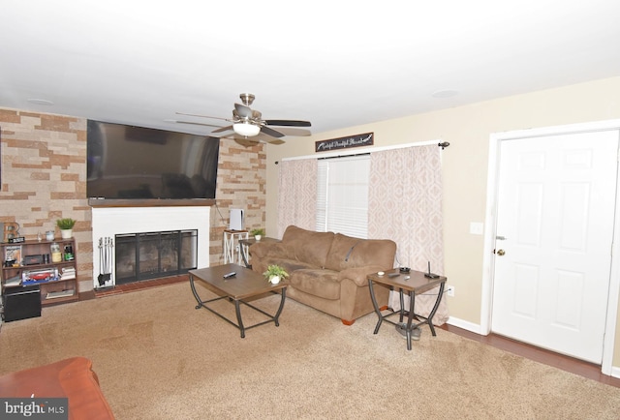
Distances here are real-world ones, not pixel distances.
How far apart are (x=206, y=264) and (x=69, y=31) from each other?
4.34 m

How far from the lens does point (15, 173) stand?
409 cm

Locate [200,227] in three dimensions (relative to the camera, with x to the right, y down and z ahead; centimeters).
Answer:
(-196, 32, 575)

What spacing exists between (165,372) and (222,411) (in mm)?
760

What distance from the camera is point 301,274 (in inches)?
162

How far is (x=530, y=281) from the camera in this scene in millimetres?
3309

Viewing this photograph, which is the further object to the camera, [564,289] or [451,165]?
[451,165]

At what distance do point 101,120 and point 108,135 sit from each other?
1.18ft

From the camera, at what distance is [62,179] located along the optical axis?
4.43 m

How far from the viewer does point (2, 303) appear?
369 cm

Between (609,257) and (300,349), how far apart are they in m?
2.88

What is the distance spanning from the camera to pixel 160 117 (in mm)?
4391

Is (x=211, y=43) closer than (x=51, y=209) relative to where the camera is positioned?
Yes

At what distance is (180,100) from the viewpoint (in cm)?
355

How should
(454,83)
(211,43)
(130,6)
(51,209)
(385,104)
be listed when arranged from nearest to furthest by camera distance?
(130,6), (211,43), (454,83), (385,104), (51,209)

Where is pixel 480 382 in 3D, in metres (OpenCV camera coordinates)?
(1.37, 1.39, 2.59)

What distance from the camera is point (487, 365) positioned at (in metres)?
2.86

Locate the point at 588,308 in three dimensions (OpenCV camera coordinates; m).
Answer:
(2.54, 0.90, 2.94)

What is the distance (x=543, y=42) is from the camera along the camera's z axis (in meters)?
2.10

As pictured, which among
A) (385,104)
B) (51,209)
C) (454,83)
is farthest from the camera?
(51,209)

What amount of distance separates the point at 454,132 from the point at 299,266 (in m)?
2.60

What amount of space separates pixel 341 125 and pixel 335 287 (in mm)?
2350

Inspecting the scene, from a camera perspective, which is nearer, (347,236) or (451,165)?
(451,165)
